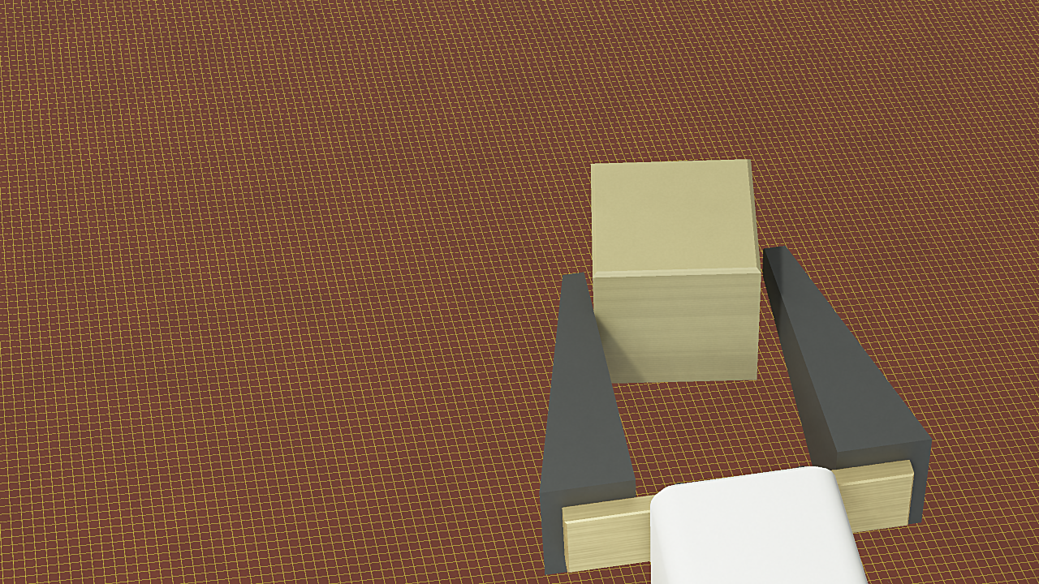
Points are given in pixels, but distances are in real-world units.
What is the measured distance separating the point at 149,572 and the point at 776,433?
0.57m

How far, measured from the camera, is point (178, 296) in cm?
208.7

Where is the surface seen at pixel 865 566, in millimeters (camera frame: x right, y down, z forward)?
(294, 234, 1891)

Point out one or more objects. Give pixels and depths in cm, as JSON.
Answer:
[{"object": "cube", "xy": [676, 270], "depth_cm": 66.1}]

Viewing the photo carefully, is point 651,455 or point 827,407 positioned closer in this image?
point 827,407

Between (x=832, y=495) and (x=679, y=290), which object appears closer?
(x=832, y=495)

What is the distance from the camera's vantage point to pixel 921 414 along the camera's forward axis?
203.9 cm

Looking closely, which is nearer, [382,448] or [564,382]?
[564,382]

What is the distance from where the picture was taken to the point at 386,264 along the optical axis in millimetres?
2144

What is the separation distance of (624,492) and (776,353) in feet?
4.88

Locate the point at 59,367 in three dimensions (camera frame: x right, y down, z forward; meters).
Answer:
(-0.414, 0.068, 2.003)

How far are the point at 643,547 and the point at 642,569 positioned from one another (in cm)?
125.5

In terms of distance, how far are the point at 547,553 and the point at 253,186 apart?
1621mm

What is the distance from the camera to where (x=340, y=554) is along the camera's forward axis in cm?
185.8

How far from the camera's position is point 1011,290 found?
218.4cm

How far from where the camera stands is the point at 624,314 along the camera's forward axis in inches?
26.52

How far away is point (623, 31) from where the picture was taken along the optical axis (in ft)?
8.13

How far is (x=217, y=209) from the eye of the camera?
7.180 feet
